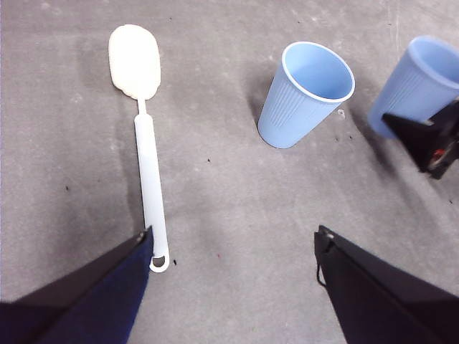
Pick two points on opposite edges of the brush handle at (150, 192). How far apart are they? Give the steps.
True size: about 16.9 cm
Opposite edges: (142, 113), (160, 272)
Apparent size = sqrt((160 - 142)^2 + (272 - 113)^2) = 160 px
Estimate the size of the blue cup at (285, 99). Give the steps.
True size: about 11.9 cm
Opposite edges: (257, 124), (337, 55)
Apparent size = sqrt((337 - 257)^2 + (124 - 55)^2) = 106 px
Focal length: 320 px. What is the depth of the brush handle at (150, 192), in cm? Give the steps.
Distance from the camera = focal length * true size / apparent size = 320 * 16.9 / 160 = 33.8 cm
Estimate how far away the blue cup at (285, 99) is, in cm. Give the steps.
Distance from the camera = focal length * true size / apparent size = 320 * 11.9 / 106 = 35.9 cm
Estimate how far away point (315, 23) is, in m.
0.59
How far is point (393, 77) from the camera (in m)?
0.40
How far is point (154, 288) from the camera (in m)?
0.29
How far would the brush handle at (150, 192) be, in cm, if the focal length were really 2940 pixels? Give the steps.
Distance from the camera = focal length * true size / apparent size = 2940 * 16.9 / 160 = 310.5 cm
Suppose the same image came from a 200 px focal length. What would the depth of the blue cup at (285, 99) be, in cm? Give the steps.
Distance from the camera = focal length * true size / apparent size = 200 * 11.9 / 106 = 22.5 cm
